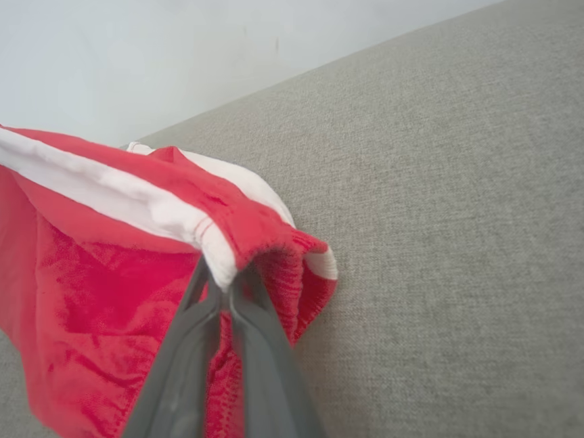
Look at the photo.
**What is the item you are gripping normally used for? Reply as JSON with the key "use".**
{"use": "being worn as clothing"}

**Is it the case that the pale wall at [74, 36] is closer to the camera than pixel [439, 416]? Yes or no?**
no

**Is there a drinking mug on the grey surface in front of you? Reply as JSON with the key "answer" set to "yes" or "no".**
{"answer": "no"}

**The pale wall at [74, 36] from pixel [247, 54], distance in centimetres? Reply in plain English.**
It's about 28.8cm.

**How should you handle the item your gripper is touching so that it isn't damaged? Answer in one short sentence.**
Pinch the fabric firmly but lift it slowly, so it doesn't snag or stretch.

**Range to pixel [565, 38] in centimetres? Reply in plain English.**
Roughly 22.0cm.

